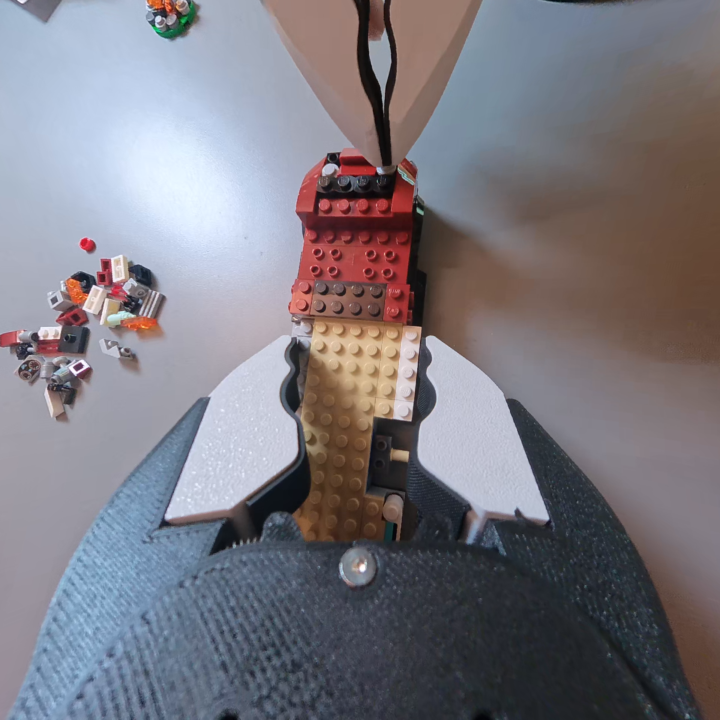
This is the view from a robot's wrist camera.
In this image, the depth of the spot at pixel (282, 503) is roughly 71 millimetres.
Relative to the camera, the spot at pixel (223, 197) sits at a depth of 180 millimetres.
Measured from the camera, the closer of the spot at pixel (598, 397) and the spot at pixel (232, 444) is the spot at pixel (232, 444).
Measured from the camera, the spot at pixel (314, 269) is 134 millimetres away.
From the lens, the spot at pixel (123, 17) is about 216 millimetres away.
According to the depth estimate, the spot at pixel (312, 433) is 130 millimetres from the camera.
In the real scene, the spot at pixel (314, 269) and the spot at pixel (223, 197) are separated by 95 millimetres, point to point.
